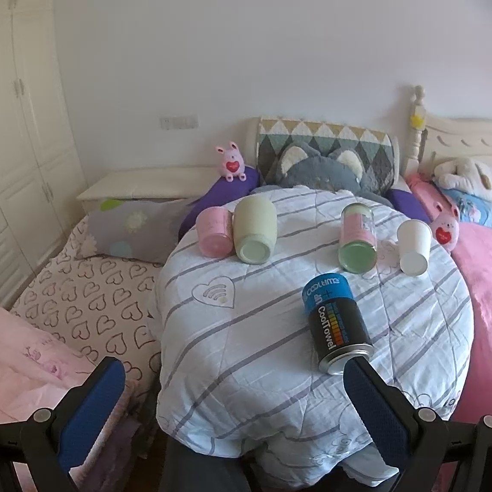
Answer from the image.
need width of the small pink cup
A) 89 mm
B) 35 mm
C) 56 mm
C) 56 mm
How much length does the small pink cup have?
A) 45 mm
B) 171 mm
C) 88 mm
C) 88 mm
Between the heart-print sheet near (244, 384) and the can near (335, 318), what's the distance?
A) 66 mm
B) 126 mm
B) 126 mm
Which object has the greater depth, the heart-print sheet near (244, 384) or the small pink cup?
A) the heart-print sheet
B) the small pink cup
B) the small pink cup
